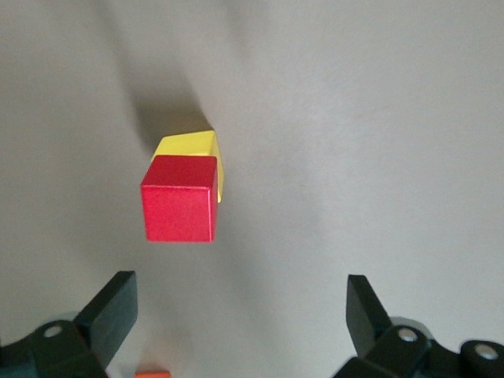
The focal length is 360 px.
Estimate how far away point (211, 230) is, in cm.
26.9
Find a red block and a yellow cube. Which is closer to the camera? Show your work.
Red block: at (179, 185), depth ≈ 24.7 cm
Yellow cube: at (193, 143), depth ≈ 30.3 cm
Compare the depths: 24.7 < 30.3
Closer to the camera: red block
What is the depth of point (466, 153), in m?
0.354
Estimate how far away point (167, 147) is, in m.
0.299
